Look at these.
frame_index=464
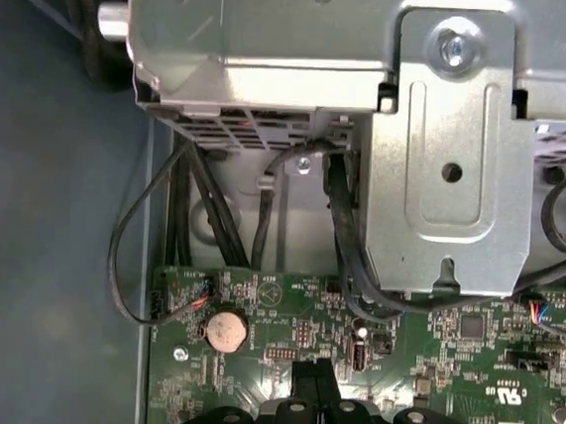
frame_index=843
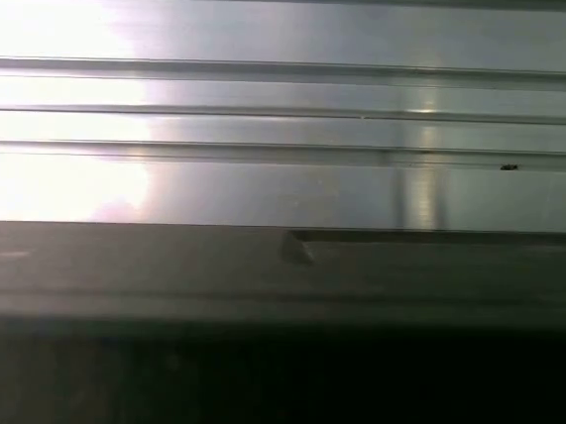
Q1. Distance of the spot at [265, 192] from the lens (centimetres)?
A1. 26.3

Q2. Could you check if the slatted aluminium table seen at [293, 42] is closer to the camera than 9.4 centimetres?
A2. nope

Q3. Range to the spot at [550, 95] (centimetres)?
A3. 19.5

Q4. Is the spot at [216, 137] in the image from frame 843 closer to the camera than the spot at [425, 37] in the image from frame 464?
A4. nope

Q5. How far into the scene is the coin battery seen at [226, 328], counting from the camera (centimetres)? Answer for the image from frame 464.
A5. 19.4

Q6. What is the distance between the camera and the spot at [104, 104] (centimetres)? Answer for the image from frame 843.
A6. 19.6

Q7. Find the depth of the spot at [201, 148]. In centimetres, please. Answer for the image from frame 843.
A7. 20.3

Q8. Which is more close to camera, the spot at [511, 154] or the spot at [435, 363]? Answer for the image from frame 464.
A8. spot at [511, 154]

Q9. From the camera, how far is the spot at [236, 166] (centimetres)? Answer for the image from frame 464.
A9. 21.8

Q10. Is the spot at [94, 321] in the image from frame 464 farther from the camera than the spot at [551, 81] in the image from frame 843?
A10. nope

